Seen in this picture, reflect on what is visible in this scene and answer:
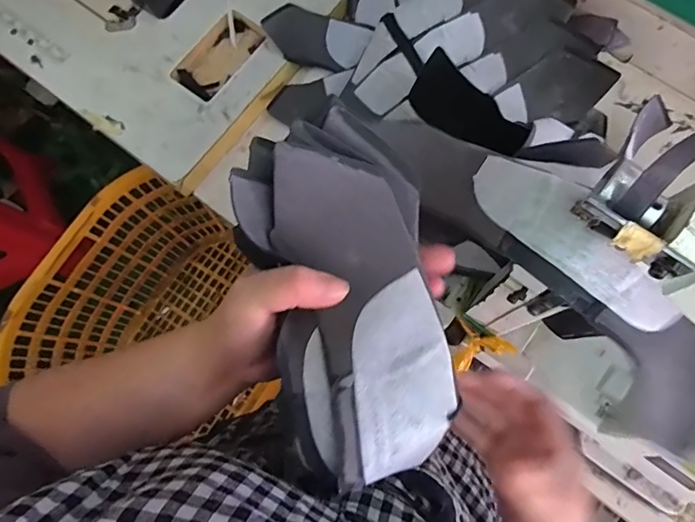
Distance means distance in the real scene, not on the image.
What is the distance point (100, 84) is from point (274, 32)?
26.3 centimetres

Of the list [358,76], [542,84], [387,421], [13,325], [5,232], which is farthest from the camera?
[5,232]

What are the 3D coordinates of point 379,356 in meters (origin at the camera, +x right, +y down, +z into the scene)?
(0.018, 0.054, 0.267)

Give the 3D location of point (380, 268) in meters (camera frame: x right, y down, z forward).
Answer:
(0.020, 0.005, 0.275)

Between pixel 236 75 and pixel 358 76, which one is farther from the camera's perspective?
pixel 236 75

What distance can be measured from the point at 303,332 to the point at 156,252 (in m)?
0.914

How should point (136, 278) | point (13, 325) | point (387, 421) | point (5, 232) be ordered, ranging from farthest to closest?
1. point (5, 232)
2. point (136, 278)
3. point (13, 325)
4. point (387, 421)

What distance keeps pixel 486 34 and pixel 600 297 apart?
35.4 centimetres

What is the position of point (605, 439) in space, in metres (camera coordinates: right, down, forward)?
(0.305, 0.210, 0.549)

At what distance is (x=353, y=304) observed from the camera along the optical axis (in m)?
0.274

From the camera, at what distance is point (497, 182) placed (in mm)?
306

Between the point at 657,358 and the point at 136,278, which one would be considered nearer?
the point at 657,358

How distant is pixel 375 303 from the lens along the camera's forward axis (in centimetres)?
27.4

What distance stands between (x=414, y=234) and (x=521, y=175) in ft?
0.284

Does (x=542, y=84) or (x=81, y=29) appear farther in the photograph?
(x=81, y=29)

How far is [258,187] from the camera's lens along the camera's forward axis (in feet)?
0.910

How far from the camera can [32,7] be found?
0.764m

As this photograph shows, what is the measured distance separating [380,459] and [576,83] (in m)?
0.441

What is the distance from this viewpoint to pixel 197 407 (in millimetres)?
319

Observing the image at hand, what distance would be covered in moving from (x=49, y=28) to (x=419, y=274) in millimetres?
771

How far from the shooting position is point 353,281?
275 millimetres

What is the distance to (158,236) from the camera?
41.93 inches

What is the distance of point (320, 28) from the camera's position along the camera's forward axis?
0.688 meters
